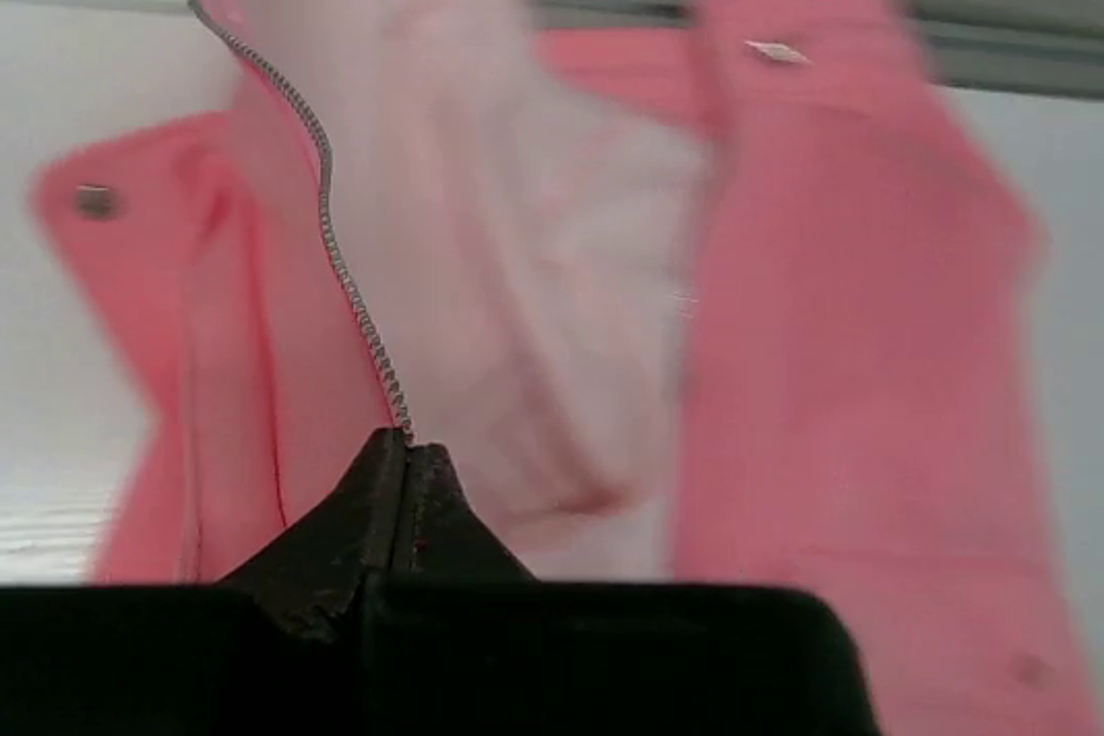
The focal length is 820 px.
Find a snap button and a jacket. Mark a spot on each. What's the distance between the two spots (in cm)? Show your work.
Snap button: at (780, 52), depth: about 46.5 cm
Jacket: at (687, 284), depth: about 43.1 cm
Offset across the image: about 15.2 cm
Depth offset = 46.5 - 43.1 = 3.4 cm
Distance = sqrt(offset across the image^2 + depth offset^2) = sqrt(15.2^2 + 3.4^2) = 15.6 cm
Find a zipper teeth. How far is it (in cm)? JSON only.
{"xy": [232, 42], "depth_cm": 35.4}
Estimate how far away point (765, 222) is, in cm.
45.0
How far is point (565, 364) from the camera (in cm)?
37.1
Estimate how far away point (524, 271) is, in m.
0.381
